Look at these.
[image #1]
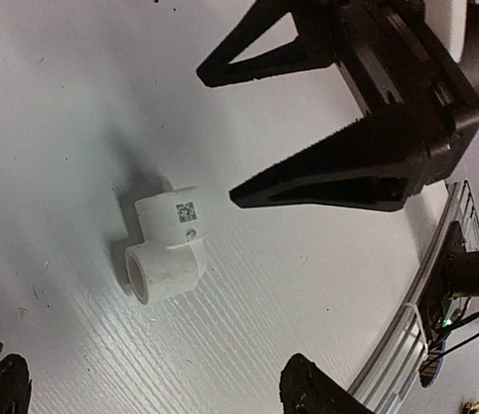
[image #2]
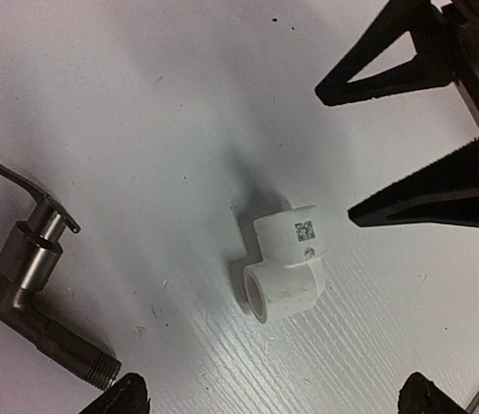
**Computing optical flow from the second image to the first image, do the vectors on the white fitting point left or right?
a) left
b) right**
a

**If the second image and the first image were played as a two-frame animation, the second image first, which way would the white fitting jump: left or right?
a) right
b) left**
b

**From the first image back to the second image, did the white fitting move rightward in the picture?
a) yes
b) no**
a

